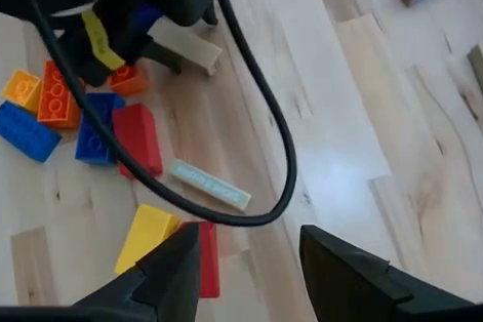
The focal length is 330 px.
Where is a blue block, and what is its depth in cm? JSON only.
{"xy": [13, 123], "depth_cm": 31.7}
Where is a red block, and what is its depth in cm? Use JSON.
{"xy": [134, 126], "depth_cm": 28.8}
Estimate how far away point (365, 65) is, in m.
0.298
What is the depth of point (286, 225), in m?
0.281
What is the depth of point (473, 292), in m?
0.250
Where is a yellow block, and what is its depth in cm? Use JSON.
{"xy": [23, 89], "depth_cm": 32.7}
